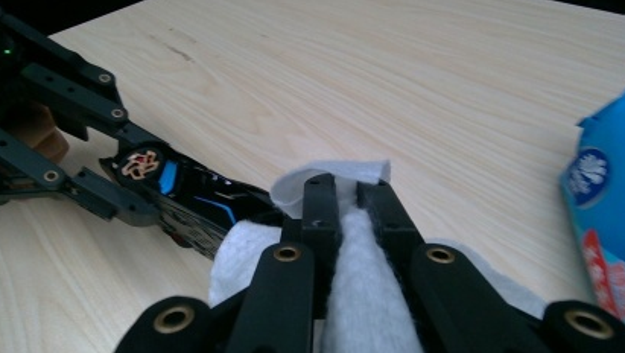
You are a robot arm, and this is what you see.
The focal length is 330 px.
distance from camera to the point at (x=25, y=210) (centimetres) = 22.3
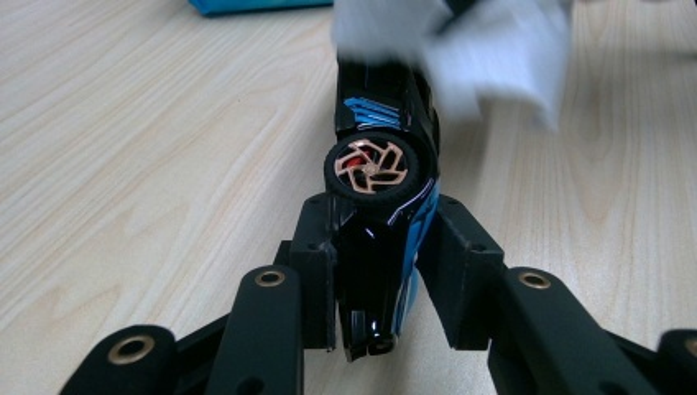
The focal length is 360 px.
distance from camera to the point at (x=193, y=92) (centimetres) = 20.6
